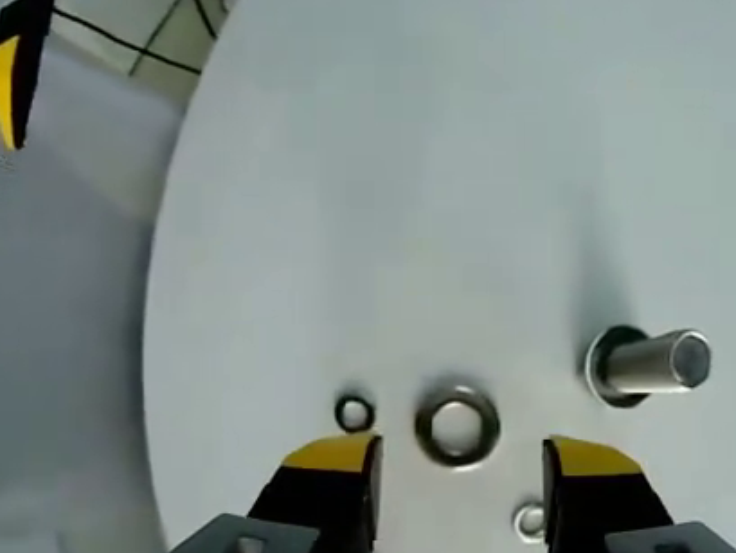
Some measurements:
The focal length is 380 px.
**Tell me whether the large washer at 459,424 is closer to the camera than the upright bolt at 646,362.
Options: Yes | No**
No

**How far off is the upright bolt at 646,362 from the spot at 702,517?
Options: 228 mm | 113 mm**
113 mm

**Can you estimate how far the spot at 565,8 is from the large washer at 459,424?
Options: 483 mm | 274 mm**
274 mm

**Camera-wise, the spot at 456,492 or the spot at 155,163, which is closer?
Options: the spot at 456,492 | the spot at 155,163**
the spot at 456,492

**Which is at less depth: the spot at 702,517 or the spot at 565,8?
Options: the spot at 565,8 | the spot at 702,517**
the spot at 702,517

